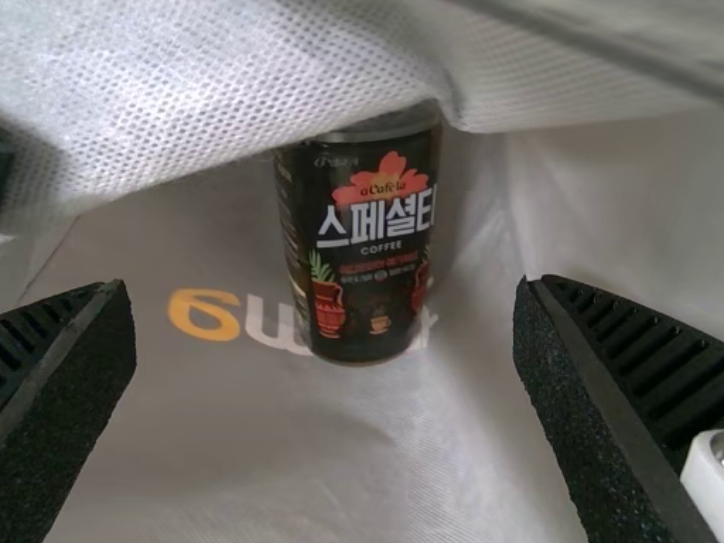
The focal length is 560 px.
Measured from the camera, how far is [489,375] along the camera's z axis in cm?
27.3

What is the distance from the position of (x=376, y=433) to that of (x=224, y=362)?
3.69 inches

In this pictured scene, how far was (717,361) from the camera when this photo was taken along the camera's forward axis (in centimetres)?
8.1

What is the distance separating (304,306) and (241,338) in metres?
0.066

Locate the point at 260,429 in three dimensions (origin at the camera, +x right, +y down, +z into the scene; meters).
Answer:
(-0.051, 0.079, 0.282)

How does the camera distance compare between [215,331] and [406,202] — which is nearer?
[406,202]

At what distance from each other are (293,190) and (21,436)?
157 millimetres

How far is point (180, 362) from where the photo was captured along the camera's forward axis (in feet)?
1.010

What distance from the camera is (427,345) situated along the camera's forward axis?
0.949ft

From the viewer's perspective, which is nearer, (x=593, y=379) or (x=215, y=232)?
(x=593, y=379)

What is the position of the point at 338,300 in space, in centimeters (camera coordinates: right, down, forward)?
(-1.0, 1.3, 24.8)

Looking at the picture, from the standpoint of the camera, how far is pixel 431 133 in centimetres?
21.6

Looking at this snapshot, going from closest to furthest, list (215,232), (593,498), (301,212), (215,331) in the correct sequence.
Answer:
1. (593,498)
2. (301,212)
3. (215,331)
4. (215,232)

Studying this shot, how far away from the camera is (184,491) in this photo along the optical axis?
270 millimetres

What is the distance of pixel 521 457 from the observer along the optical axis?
250 millimetres

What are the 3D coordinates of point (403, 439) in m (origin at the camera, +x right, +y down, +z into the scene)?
(0.020, 0.080, 0.267)

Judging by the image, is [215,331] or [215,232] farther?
[215,232]

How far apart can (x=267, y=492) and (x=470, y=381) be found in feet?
0.362

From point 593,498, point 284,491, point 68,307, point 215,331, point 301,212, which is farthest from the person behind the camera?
point 215,331

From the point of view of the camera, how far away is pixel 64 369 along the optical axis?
88 millimetres

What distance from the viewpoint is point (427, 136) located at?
0.704ft

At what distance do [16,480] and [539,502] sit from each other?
218mm
